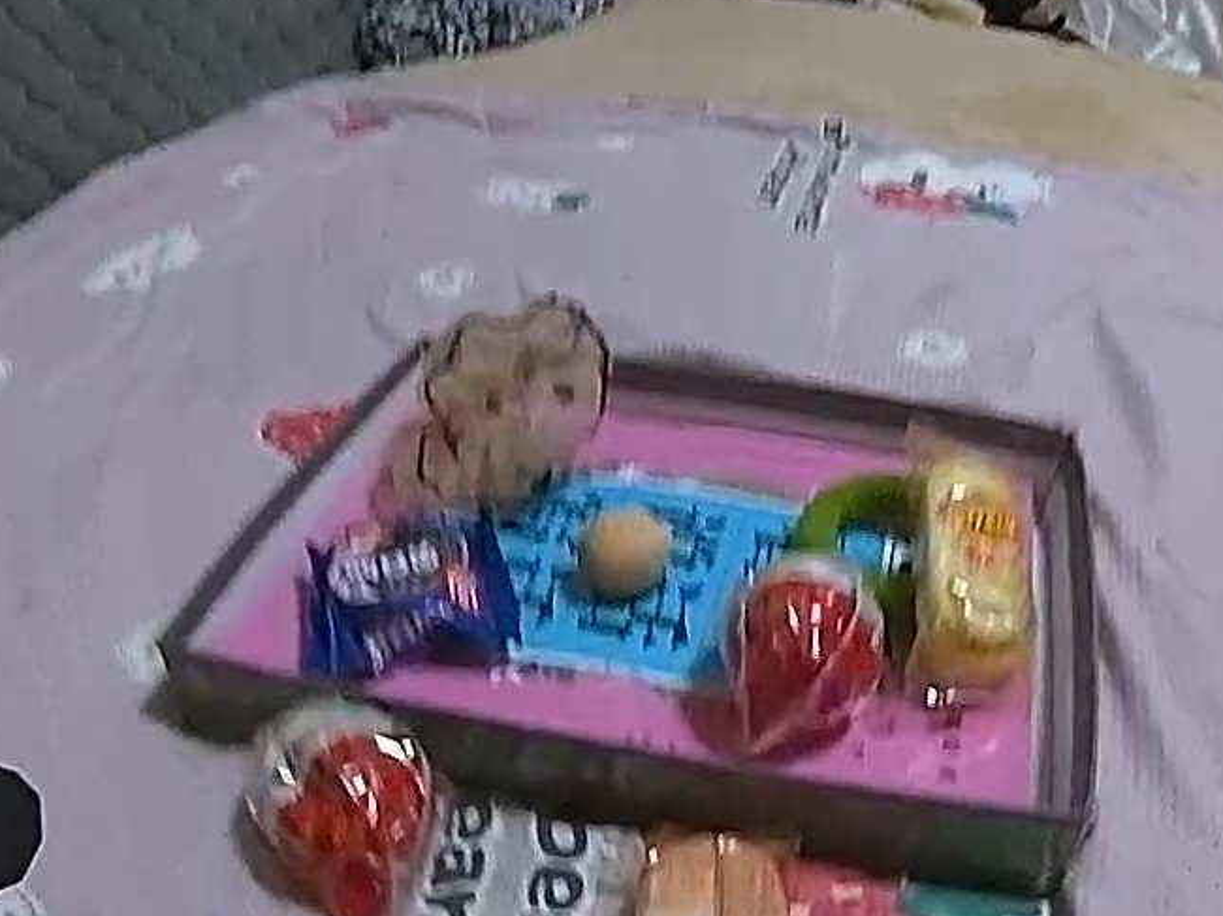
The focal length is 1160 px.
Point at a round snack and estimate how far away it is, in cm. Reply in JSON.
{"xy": [808, 629], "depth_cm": 35.3}
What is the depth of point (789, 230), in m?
0.700
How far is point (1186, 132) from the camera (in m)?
1.095
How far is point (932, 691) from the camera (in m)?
0.384
